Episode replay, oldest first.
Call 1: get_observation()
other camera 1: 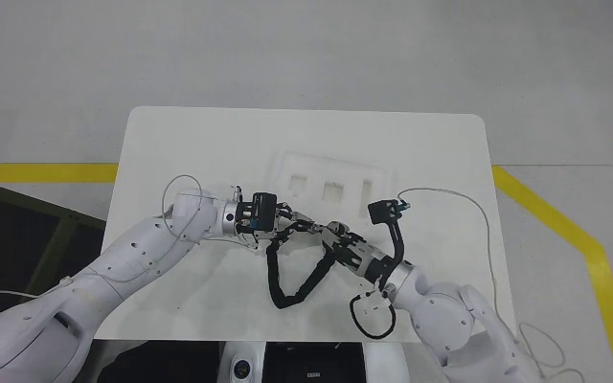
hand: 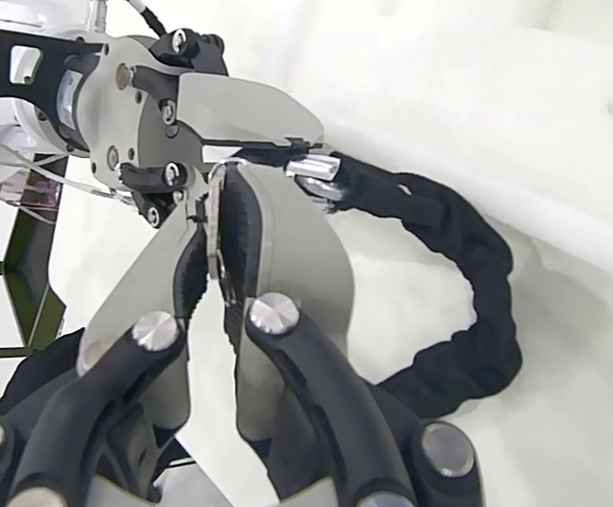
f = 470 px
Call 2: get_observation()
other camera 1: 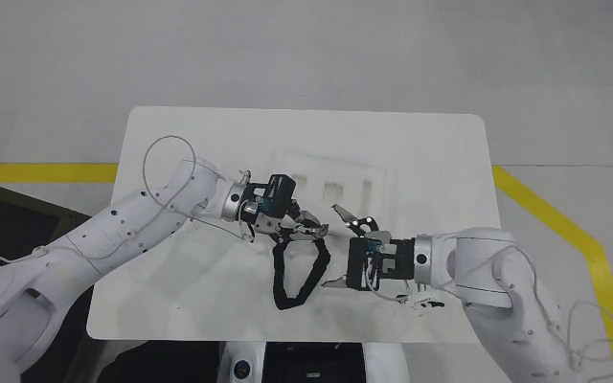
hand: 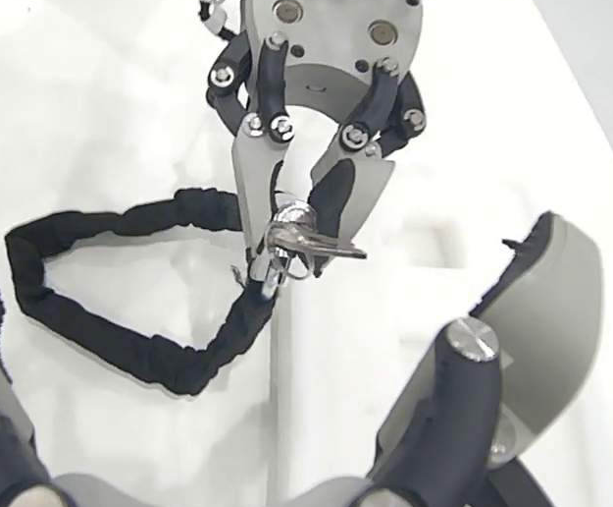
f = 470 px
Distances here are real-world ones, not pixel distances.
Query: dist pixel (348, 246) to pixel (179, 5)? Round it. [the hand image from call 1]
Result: Around 12in
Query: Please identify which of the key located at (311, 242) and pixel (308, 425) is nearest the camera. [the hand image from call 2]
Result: The key located at (311, 242)
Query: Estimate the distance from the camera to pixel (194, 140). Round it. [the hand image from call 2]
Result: Around 15in
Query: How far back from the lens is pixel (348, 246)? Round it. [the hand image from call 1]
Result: Around 12in
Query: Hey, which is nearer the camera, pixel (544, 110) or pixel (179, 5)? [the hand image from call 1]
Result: Pixel (544, 110)
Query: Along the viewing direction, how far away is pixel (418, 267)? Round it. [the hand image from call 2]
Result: Around 14in
